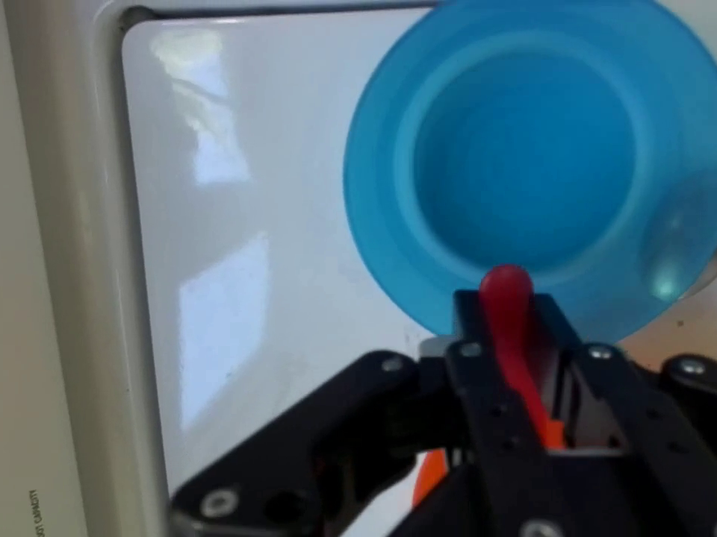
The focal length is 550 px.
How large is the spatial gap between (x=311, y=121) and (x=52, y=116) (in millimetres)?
107

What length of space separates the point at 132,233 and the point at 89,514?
0.444ft

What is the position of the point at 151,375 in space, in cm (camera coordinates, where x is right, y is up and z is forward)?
(-9.7, -5.1, 26.6)

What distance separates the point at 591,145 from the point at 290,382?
0.162 m

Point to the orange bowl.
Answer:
(429, 473)

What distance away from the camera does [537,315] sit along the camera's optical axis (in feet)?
0.497

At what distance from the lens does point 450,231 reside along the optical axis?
0.217 meters

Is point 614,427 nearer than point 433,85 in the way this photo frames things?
Yes

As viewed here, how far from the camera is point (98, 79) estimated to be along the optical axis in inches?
9.29

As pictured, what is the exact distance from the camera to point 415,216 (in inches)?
8.30

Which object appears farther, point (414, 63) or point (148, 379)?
point (148, 379)

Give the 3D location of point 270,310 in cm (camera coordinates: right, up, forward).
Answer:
(-3.8, -1.9, 24.6)

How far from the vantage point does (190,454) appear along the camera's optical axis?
0.888 feet

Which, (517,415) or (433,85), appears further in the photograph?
(433,85)

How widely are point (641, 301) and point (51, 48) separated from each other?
250 mm

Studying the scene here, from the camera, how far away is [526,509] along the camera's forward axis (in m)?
0.071

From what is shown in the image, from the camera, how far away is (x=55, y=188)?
0.241m

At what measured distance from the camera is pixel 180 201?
24.3cm
